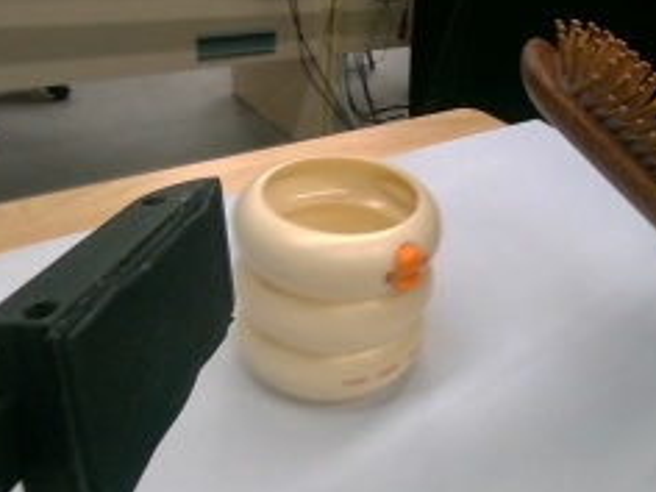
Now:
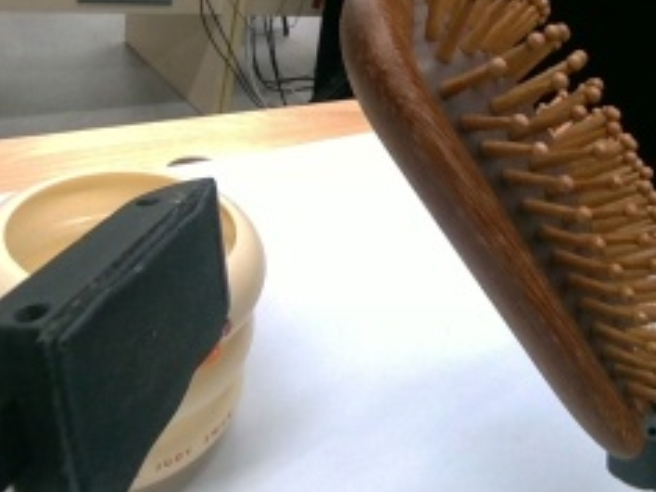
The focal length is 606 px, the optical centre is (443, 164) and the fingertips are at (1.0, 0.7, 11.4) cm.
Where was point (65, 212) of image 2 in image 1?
[289, 190]
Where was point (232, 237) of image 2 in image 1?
[412, 201]
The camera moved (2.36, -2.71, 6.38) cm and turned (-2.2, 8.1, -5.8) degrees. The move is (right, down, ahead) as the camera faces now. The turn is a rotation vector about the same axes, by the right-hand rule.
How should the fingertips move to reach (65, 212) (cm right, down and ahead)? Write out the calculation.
In image 1: (289, 190)
Lens distortion: small
Without the rotation = (289, 190) rotated by (2.2, -8.1, 5.8) degrees = (193, 146)
Disparity in x = 193 - 65 = 128 px
Pixels from centre = 193 - 443 = -250 px
Depth = (focal length * move right - pixels from centre * move ahead) / disparity = (606 * 2.36 - (-250) * 6.38) / 128 = (1430.16 - (-1595)) / 128 = 3025.16 / 128 = 23.6 cm
Right of the camera = (x - centre x) * depth / focal length = (65 - 443) * 23.6 / 606 = -14.7 cm
Down from the camera = (y - centre y) * depth / focal length = (212 - 164) * 23.6 / 606 = 1.9 cm
From the fingertips = (right, down, depth) - fingertips = (-14.7, 1.9, 23.6) - (1.0, 0.7, 11.4) = (-15.7, 1.2, 12.2) cm
Between the fingers? no
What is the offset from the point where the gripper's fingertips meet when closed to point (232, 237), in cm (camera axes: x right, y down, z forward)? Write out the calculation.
In image 1: (412, 201)
Lens distortion: small
Without the rotation = (412, 201) rotated by (2.2, -8.1, 5.8) degrees = (323, 170)
Disparity in x = 323 - 232 = 91 px
Pixels from centre = 323 - 443 = -120 px
Depth = (focal length * move right - pixels from centre * move ahead) / disparity = (606 * 2.36 - (-120) * 6.38) / 91 = (1430.16 - (-765.6)) / 91 = 2195.76 / 91 = 24.1 cm
Right of the camera = (x - centre x) * depth / focal length = (232 - 443) * 24.1 / 606 = -8.4 cm
Down from the camera = (y - centre y) * depth / focal length = (237 - 164) * 24.1 / 606 = 2.9 cm
From the fingertips = (right, down, depth) - fingertips = (-8.4, 2.9, 24.1) - (1.0, 0.7, 11.4) = (-9.4, 2.2, 12.7) cm
Between the fingers? no
